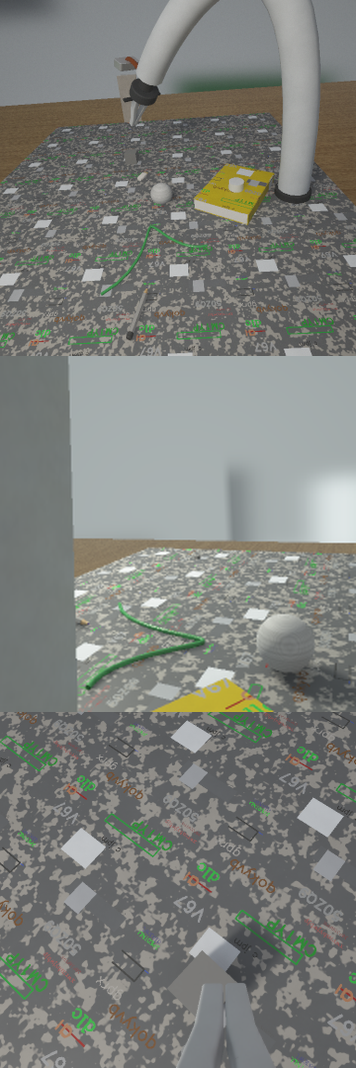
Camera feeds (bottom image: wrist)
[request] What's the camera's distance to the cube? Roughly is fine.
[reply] 25 centimeters.
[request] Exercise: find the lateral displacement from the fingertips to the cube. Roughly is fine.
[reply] Left 2 centimeters.
